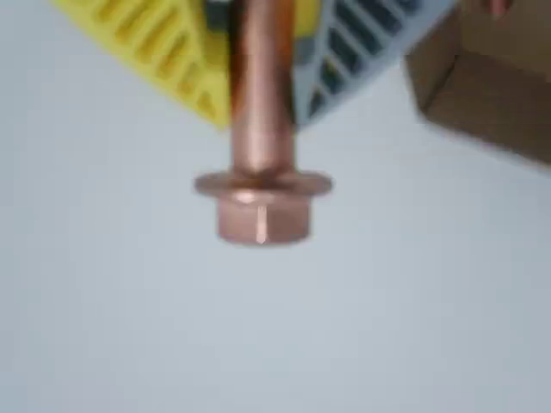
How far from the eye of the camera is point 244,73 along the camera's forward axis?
11.2 centimetres

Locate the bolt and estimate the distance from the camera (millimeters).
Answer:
[263,164], 113 millimeters

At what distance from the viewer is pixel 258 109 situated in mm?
112
